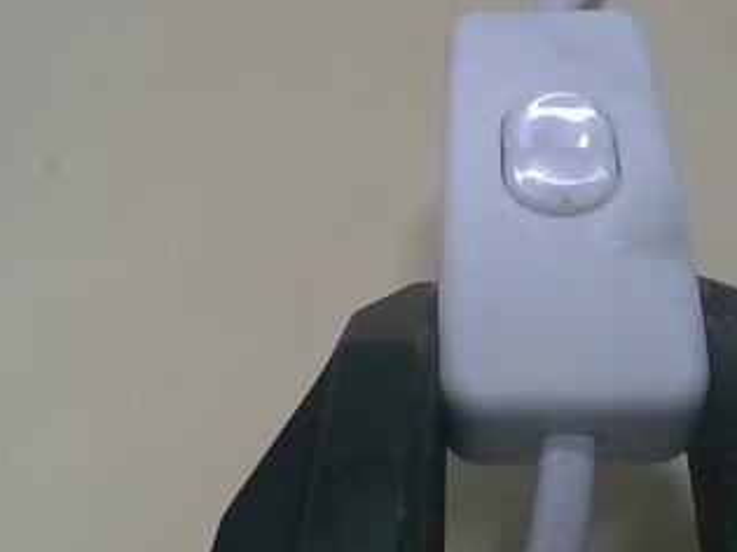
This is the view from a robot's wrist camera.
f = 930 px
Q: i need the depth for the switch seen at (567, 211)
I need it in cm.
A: Roughly 8.4 cm
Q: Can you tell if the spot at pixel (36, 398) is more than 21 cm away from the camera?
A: No
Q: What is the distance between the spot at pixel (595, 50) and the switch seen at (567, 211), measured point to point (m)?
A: Roughly 0.025 m
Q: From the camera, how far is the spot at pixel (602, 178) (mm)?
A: Roughly 84 mm
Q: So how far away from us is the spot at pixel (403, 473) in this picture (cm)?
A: Roughly 6.7 cm
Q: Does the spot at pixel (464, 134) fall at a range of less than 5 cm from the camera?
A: No
